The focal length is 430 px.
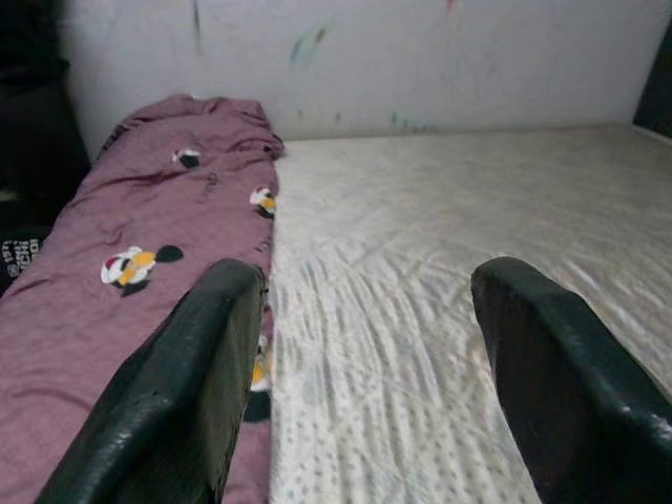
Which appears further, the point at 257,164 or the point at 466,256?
the point at 257,164

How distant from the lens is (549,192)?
102.5cm

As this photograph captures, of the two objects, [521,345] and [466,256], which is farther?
[466,256]

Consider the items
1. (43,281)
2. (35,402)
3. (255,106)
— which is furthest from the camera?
(255,106)

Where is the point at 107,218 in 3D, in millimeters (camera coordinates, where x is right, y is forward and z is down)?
(-470, 875, -57)

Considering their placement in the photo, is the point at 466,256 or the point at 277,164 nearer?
the point at 466,256

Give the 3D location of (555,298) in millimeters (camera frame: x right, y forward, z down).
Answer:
(39, 76, 9)

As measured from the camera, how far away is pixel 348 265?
0.779 meters

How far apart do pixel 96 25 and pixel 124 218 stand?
2.071 feet

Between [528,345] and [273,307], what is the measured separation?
0.628m

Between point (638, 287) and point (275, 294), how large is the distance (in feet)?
2.013

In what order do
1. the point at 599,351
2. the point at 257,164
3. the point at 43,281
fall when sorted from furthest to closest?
the point at 257,164, the point at 43,281, the point at 599,351

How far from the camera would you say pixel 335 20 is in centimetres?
121.4

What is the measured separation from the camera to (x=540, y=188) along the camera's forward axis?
3.439ft

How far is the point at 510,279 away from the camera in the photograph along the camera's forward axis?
88 mm

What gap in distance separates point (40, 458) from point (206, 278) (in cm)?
52.2

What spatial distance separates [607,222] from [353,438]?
0.748 meters

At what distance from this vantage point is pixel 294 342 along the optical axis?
621mm

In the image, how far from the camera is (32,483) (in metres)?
0.433

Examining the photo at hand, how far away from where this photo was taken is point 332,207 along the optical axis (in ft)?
3.168

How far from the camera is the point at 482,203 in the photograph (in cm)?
97.6

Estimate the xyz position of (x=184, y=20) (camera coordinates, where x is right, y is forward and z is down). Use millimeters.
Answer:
(-416, 1163, -617)

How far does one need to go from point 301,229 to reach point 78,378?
1.561 feet
